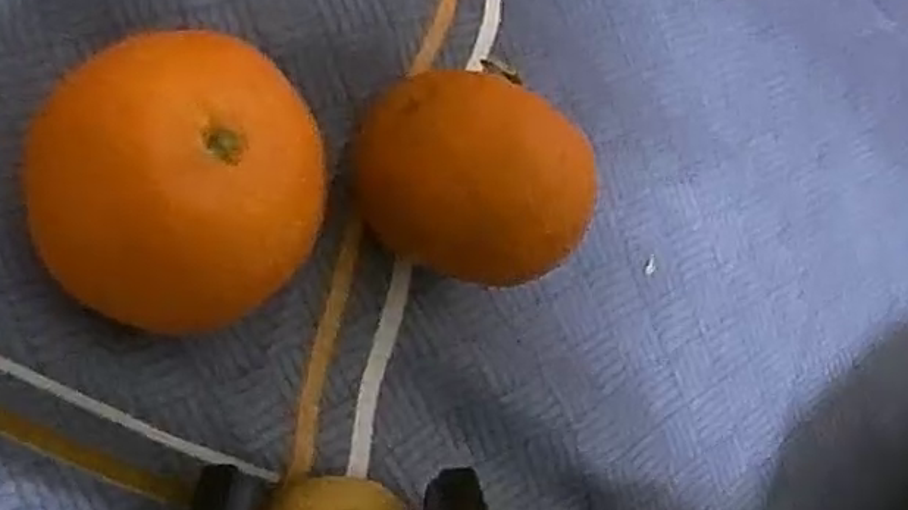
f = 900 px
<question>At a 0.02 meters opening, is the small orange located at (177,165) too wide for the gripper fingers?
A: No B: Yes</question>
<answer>B</answer>
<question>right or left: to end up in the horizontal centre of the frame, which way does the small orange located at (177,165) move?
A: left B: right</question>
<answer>B</answer>
